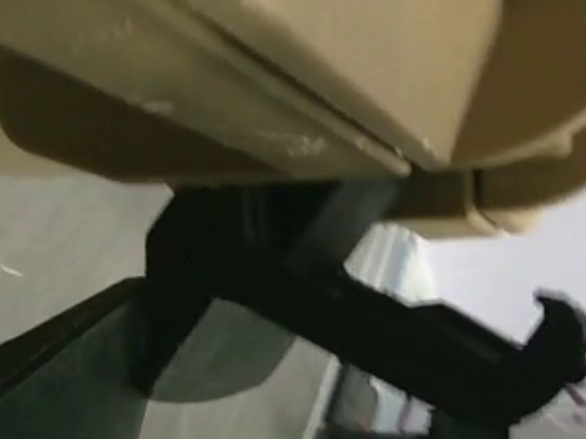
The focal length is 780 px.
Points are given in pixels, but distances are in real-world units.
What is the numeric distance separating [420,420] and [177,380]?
0.59 m

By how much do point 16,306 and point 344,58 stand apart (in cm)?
24.4

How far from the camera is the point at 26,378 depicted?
3.90 inches

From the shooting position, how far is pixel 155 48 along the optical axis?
0.218 ft

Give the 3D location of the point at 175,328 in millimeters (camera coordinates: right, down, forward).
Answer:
(-20, 19, 142)

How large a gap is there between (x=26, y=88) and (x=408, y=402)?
0.58 meters

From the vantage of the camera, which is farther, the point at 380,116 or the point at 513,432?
the point at 513,432

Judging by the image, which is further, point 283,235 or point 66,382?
point 283,235

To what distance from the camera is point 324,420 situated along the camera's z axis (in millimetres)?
534

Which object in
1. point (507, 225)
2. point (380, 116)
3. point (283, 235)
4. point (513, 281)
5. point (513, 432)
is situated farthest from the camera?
point (513, 281)

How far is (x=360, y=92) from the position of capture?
7.9 centimetres

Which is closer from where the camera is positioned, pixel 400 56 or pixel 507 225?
pixel 400 56

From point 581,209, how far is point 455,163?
25.42 inches

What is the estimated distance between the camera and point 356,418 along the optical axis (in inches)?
22.48

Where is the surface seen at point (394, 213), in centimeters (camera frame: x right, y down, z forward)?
(2.2, -0.1, 16.7)

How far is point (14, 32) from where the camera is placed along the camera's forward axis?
0.07 metres

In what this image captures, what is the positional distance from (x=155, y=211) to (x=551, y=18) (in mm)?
288

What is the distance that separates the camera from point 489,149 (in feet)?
0.35

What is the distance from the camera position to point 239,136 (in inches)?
3.78

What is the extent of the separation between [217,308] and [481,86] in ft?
0.20

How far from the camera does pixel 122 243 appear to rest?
349mm

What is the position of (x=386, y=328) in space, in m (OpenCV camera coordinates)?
(0.017, 0.019, 0.137)

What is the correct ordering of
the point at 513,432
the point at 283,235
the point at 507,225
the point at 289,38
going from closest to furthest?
the point at 289,38 < the point at 283,235 < the point at 507,225 < the point at 513,432
